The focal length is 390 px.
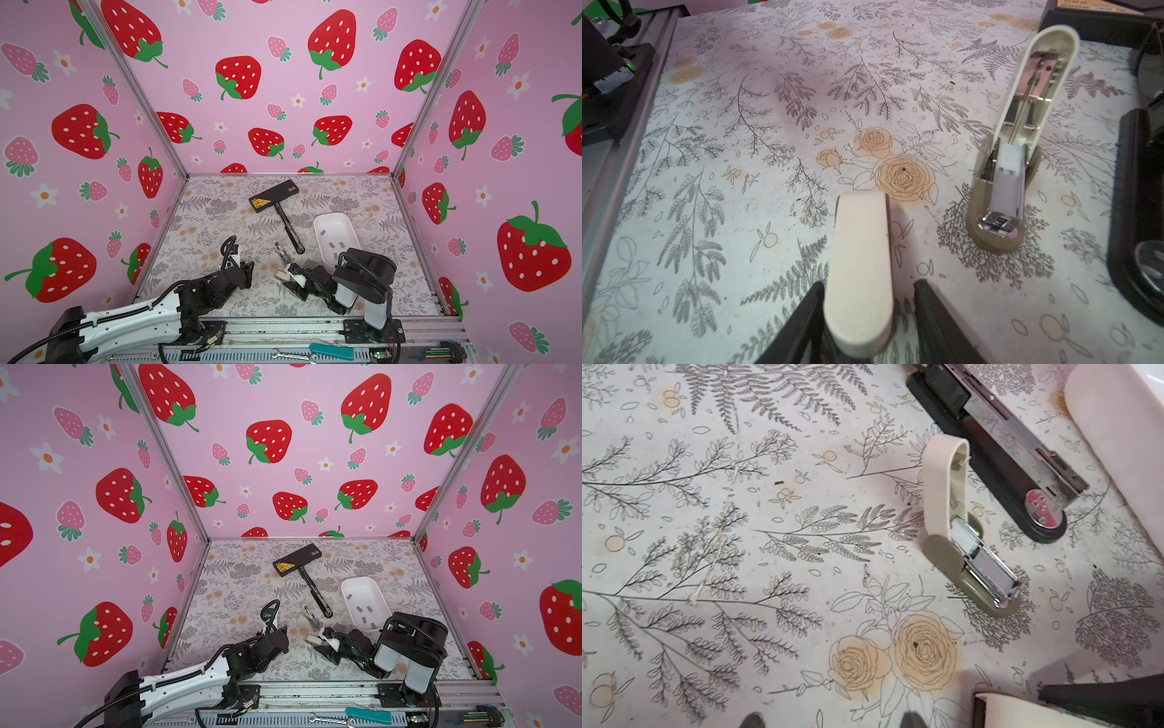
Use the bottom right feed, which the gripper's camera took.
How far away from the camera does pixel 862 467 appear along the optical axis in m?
0.259

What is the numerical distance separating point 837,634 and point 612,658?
109 millimetres

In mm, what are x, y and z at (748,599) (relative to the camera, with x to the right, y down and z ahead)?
(-68, 26, 206)

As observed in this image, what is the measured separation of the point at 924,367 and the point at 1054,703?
22.1 centimetres

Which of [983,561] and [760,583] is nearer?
[760,583]

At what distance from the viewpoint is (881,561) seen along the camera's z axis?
0.782 ft

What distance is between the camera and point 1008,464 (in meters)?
0.286

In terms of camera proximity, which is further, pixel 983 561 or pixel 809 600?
pixel 983 561

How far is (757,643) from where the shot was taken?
7.84 inches

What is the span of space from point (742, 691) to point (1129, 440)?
30.7 cm

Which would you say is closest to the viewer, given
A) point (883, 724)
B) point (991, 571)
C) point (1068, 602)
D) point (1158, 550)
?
point (883, 724)

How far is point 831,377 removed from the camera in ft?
0.920

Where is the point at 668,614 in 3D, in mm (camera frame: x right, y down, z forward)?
(-104, 32, 190)

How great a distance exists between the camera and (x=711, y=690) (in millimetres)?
185

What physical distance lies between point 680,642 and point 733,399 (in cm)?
14.9

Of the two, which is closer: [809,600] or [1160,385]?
[809,600]

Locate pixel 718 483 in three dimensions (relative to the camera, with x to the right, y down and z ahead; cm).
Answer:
(-9.4, -3.5, 22.3)

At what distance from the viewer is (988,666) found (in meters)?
0.236

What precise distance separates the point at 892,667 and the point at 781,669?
0.059 metres

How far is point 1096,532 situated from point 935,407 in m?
0.145

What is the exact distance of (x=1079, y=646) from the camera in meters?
0.261

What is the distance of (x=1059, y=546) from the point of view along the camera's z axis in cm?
28.6

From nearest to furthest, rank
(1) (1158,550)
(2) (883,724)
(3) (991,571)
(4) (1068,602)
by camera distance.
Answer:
(2) (883,724) → (3) (991,571) → (4) (1068,602) → (1) (1158,550)
